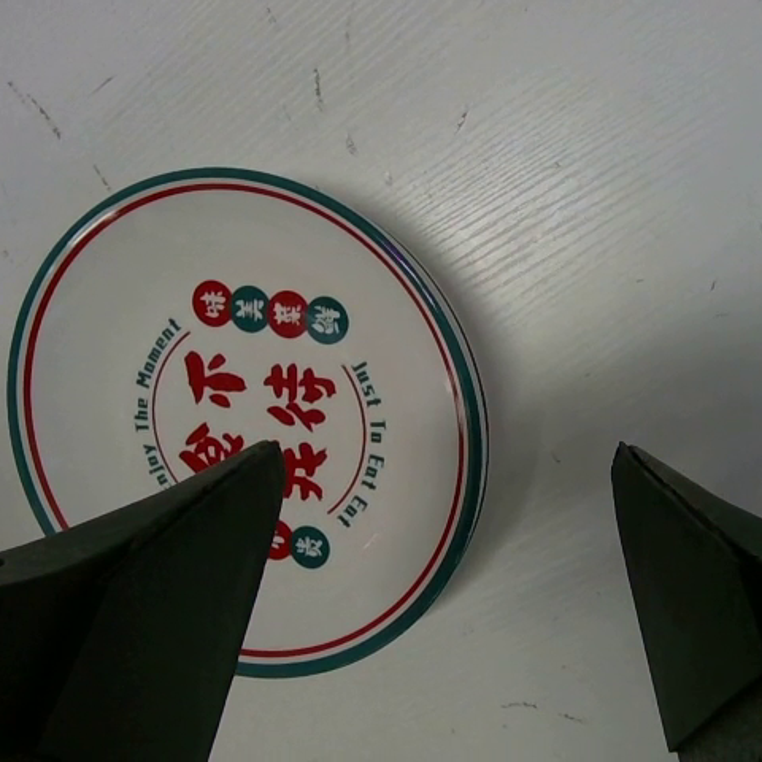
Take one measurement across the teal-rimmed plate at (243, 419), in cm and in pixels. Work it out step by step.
Real size: about 19.7 cm
Opposite edges: (47, 259), (460, 560)
Apparent size = sqrt((460 - 47)^2 + (560 - 259)^2) = 511 px
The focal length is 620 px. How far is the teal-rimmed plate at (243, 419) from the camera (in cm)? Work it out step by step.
Distance from the camera = focal length * real size / apparent size = 620 * 19.7 / 511 = 23.9 cm
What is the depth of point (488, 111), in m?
0.233
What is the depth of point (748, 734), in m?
0.080
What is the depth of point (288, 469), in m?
0.254
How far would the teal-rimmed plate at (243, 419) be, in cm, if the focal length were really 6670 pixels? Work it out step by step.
Distance from the camera = focal length * real size / apparent size = 6670 * 19.7 / 511 = 257.1 cm
